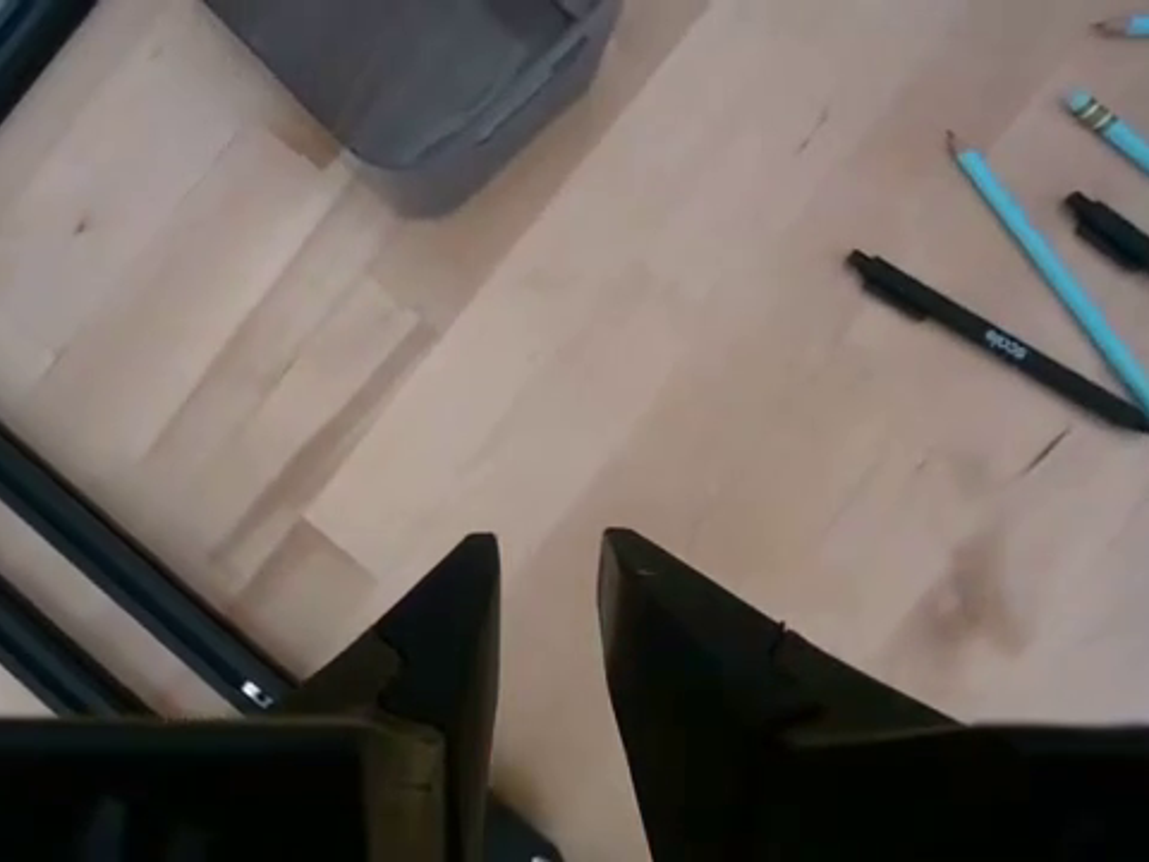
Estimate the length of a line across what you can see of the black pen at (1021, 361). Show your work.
True size ≈ 14.0 cm
Opposite edges: (849, 260), (1142, 432)
Size in the image = √((1142 − 849)² + (432 − 260)²) = 340 px
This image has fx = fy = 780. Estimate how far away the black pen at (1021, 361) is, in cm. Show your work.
Depth = focal length × true size ÷ size in the image = 780 × 14.0 ÷ 340 = 32.1 cm
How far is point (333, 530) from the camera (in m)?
0.35
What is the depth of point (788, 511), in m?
0.34
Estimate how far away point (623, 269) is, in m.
0.35
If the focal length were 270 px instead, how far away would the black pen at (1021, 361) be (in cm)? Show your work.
Depth = focal length × true size ÷ size in the image = 270 × 14.0 ÷ 340 = 11.1 cm
